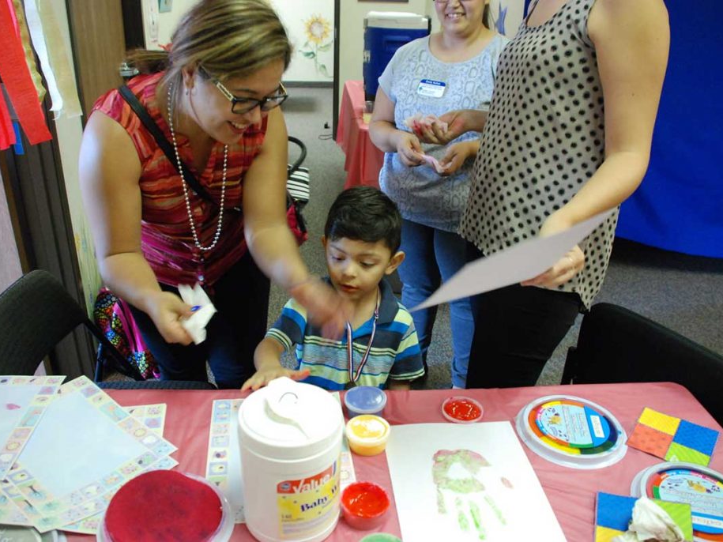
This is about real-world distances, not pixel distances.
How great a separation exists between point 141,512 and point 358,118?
2393mm

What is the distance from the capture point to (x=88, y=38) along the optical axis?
2169 mm

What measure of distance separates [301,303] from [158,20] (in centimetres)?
261

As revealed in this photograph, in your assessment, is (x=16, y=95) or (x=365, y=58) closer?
(x=16, y=95)

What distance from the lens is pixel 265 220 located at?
1.20m

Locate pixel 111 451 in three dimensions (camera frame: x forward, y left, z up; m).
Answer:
(0.86, 0.39, -0.28)

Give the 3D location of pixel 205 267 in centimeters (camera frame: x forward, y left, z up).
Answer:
(128, 36, 1)

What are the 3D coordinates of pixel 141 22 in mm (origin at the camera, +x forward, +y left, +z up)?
(2724, 1093, 1231)

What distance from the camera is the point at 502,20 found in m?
3.55

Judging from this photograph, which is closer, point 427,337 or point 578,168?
point 578,168

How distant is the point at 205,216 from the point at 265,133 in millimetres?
227

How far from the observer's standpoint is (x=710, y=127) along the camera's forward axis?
3007 millimetres

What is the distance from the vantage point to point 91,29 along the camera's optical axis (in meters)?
2.21

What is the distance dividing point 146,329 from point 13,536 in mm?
613

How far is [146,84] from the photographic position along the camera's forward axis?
1.05m

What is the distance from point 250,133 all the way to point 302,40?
6.46 m

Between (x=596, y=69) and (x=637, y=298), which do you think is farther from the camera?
(x=637, y=298)

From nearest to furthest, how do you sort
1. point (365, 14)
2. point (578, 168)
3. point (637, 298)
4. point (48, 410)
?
1. point (48, 410)
2. point (578, 168)
3. point (637, 298)
4. point (365, 14)

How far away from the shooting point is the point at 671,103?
304cm

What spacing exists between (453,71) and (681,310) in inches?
77.7

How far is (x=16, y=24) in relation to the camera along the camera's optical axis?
120 cm

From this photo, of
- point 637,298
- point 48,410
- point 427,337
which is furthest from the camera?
point 637,298

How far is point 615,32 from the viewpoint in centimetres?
94
